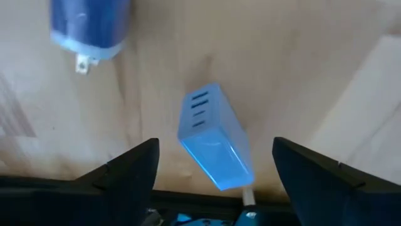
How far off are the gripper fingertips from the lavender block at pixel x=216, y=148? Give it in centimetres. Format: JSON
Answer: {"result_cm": 0.2}
